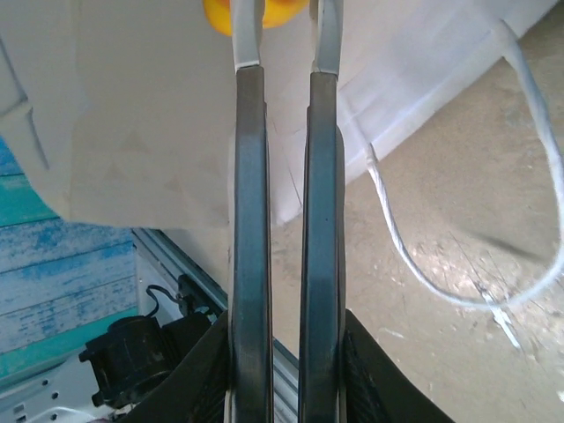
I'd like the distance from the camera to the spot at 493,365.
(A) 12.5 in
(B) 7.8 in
B
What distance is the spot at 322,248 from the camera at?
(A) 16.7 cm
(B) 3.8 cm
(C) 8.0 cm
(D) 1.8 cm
C
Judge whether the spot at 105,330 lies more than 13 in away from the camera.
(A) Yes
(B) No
A
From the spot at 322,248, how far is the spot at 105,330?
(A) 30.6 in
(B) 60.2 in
A
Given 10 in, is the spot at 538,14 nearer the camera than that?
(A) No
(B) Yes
B
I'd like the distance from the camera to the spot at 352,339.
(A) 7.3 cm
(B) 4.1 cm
A
